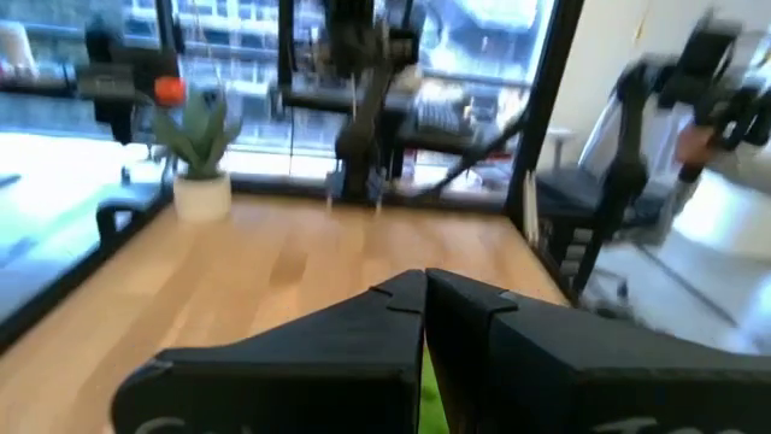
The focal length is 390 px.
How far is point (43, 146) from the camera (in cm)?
269.4
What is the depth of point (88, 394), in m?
0.38
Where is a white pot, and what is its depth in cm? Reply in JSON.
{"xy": [201, 197], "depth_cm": 69.0}
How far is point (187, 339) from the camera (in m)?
0.46
